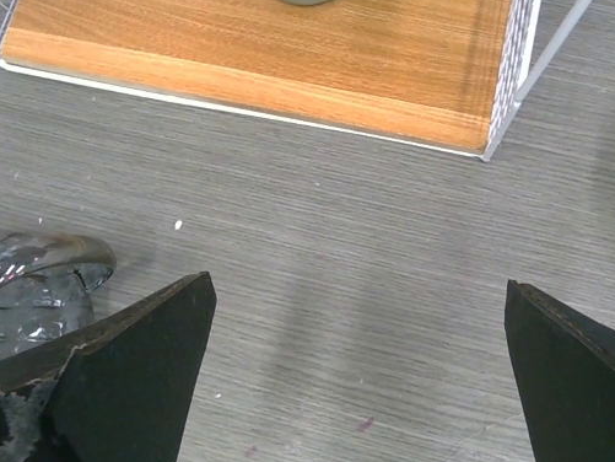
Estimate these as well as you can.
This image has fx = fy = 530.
Is the spot at [614, 128] at less than 0.4 m from the camera? Write 1 for yes and 0 for no. Answer: 1
Is the spot at [107, 197] at less than 0.2 m from the camera? Write 1 for yes and 0 for no. Answer: 0
Is the spot at [392, 277] at less than 0.6 m from the camera? Write 1 for yes and 0 for no. Answer: 1
Is the spot at [32, 256] at less than 0.1 m from the camera? Write 1 for yes and 0 for no. Answer: 0
